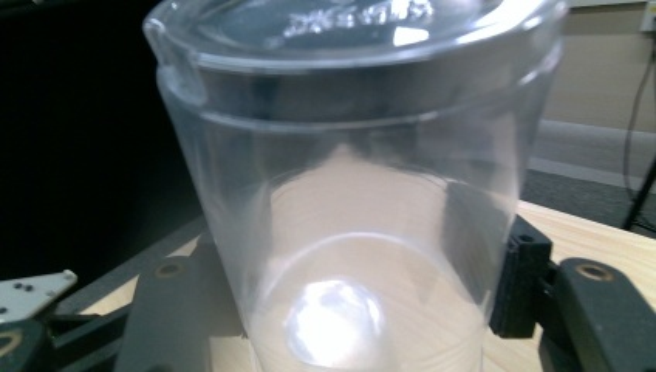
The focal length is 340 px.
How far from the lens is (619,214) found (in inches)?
51.55

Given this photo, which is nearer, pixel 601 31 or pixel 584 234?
pixel 584 234

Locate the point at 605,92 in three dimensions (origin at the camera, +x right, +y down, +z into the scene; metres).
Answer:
(1.089, -0.365, 1.305)

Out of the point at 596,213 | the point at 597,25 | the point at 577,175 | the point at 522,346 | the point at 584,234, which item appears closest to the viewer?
the point at 522,346

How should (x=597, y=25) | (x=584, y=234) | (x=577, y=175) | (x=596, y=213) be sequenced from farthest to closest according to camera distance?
1. (x=577, y=175)
2. (x=596, y=213)
3. (x=597, y=25)
4. (x=584, y=234)

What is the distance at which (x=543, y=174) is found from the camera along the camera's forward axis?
63.12 inches

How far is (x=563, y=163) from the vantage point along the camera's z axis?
1.563m

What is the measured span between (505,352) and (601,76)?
57.04 inches

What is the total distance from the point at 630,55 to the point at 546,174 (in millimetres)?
576

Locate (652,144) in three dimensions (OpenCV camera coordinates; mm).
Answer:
(1252, -157, 1290)

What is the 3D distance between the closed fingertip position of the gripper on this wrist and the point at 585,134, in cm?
173.6

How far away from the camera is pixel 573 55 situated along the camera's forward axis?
1.311m

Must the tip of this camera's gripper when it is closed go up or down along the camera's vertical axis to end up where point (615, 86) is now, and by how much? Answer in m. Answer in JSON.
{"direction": "up", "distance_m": 0.386}

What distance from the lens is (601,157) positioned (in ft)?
4.733

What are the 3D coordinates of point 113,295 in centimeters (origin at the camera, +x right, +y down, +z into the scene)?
(-30.7, 15.8, 48.0)

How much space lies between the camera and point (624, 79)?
1.249 meters

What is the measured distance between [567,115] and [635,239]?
132.6 cm

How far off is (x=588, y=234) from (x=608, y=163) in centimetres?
139.1

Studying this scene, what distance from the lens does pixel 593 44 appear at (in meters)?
1.252

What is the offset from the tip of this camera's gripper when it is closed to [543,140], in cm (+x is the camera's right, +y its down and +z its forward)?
(101.2, -22.0, 146.4)

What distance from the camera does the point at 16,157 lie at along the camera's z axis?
49.1 cm

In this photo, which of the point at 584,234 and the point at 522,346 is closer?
the point at 522,346

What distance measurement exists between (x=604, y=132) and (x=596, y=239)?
52.63 inches

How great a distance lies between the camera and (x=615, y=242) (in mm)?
374

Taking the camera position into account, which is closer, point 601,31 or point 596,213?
point 601,31

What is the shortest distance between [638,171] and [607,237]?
137.1 cm
